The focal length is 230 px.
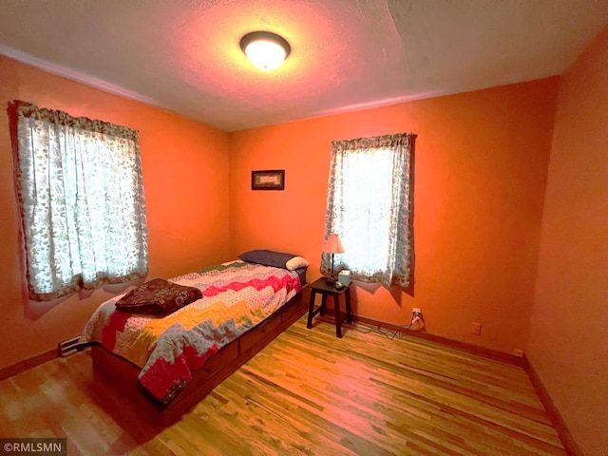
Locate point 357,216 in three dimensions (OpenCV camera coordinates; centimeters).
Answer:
(61, -14, 268)

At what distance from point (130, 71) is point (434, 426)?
349 cm

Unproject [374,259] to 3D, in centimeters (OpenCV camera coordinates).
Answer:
(79, 35, 261)

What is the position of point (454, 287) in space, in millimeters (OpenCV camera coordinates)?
(1497, 590, 2332)

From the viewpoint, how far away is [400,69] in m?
1.86

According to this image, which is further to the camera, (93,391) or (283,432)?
(93,391)

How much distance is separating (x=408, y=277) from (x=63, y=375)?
125 inches

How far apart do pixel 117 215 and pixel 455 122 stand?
3.42 m

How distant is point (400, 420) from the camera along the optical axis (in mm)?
1557

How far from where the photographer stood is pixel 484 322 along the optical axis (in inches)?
88.0

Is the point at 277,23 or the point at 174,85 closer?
the point at 277,23

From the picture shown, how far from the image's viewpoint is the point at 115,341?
5.59ft

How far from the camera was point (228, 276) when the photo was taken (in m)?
2.61

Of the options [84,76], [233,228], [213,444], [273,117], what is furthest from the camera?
[233,228]

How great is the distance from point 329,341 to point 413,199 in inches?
68.2

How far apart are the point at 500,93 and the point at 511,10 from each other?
995 mm

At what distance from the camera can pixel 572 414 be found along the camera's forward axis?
140cm

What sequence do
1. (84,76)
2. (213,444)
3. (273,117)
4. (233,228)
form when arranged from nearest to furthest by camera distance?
(213,444) → (84,76) → (273,117) → (233,228)

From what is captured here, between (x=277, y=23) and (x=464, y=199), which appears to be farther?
(x=464, y=199)

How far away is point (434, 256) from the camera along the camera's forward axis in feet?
7.89

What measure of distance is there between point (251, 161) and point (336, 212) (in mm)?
1568

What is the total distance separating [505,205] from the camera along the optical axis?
2.09 meters

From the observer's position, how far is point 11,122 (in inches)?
70.3
